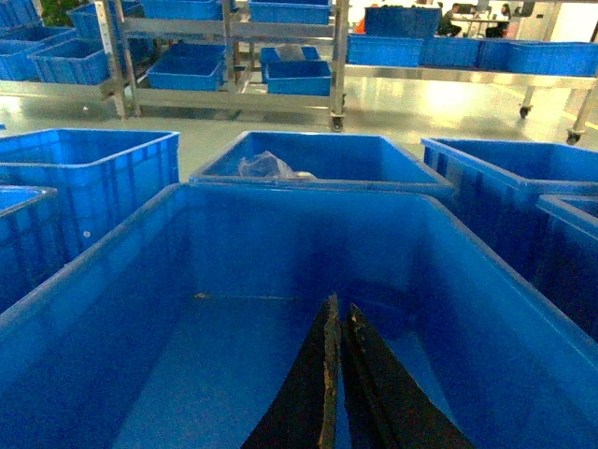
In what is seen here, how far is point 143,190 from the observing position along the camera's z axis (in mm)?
730

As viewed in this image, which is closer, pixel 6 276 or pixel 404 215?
pixel 6 276

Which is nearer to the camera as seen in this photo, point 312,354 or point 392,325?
point 312,354

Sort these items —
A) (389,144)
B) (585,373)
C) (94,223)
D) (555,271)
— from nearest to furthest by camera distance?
1. (585,373)
2. (555,271)
3. (94,223)
4. (389,144)

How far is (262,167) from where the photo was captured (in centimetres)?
72.3

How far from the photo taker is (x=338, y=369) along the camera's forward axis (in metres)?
0.078

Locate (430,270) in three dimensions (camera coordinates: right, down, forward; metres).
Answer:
(0.138, 0.043, 0.422)

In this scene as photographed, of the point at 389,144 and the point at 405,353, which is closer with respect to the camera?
the point at 405,353

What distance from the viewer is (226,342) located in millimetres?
434

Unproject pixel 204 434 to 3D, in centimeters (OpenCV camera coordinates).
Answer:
(-9.1, 17.8, 32.9)

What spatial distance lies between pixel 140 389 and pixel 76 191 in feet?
1.084

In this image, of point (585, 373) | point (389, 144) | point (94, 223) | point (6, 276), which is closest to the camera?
point (585, 373)

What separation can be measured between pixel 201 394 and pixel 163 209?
0.194 meters

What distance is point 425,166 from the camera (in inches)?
23.64

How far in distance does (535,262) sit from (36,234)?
60.0cm

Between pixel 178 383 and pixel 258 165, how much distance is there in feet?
1.482

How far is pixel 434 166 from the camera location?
2.745 feet

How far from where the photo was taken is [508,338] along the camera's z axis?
10.29 inches

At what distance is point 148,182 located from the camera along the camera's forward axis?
751mm

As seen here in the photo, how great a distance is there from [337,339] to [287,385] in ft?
0.059

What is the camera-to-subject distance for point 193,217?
18.73 inches

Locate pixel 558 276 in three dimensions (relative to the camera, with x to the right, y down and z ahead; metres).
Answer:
(0.298, 0.053, 0.444)

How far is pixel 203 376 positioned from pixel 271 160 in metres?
0.434
